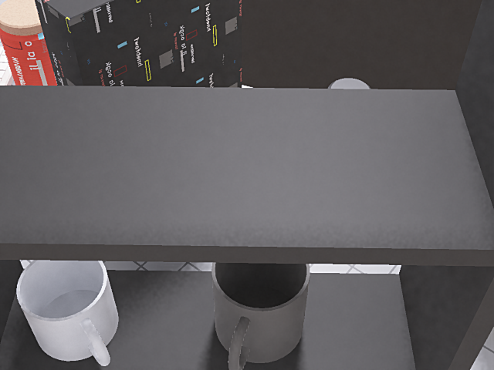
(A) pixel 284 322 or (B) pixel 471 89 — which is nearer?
(B) pixel 471 89

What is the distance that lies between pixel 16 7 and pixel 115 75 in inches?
13.53

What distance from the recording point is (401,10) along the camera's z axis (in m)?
1.118

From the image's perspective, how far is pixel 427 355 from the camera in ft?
1.929

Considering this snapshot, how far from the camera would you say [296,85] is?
1.401 metres

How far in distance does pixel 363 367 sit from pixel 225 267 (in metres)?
0.167

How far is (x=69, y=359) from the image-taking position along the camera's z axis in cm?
63.1

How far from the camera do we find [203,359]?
2.082 feet

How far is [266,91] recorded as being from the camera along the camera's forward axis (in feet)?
1.689

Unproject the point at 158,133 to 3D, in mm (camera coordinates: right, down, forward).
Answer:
(-66, -39, 480)

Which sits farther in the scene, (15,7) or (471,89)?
(15,7)

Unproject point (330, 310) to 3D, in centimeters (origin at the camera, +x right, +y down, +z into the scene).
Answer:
(8.8, 13.2, 67.3)

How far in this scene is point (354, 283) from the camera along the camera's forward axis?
2.285 ft

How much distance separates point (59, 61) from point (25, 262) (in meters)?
0.274

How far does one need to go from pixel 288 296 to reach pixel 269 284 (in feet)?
0.076

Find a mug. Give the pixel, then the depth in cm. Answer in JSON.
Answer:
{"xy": [259, 324], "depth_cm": 57.9}

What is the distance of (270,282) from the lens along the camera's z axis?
26.80 inches

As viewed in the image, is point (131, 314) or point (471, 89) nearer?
point (471, 89)
